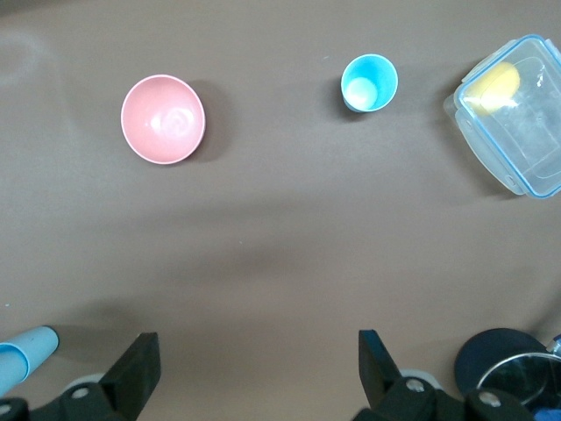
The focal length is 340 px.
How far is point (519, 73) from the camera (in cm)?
46.7
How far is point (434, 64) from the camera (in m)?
0.527
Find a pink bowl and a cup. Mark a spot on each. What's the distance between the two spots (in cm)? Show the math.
Pink bowl: pixel (162, 113), depth ≈ 56.2 cm
Cup: pixel (369, 79), depth ≈ 52.8 cm
Offset in the image plane ≈ 33.8 cm
Depth offset = 56.2 - 52.8 = 3.4 cm
Straight-line distance = √(offset in the image plane² + depth offset²) = √(33.8² + 3.4²) = 34.0 cm
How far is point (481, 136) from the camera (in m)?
0.470
